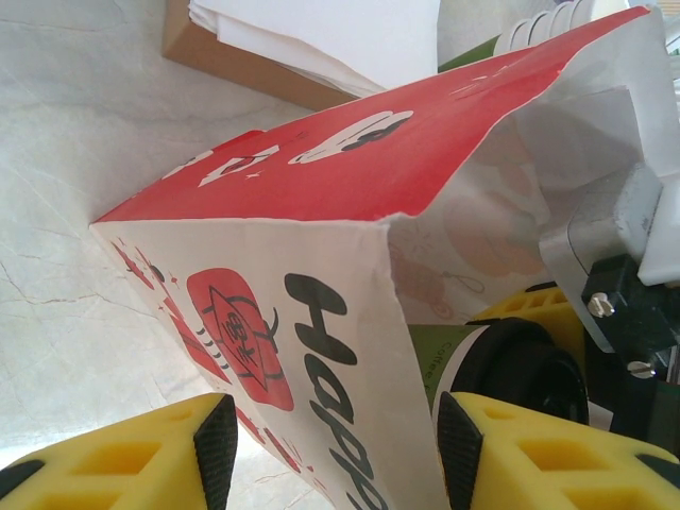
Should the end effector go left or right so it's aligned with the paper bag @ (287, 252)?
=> left
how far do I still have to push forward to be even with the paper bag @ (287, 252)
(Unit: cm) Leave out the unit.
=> 1.3
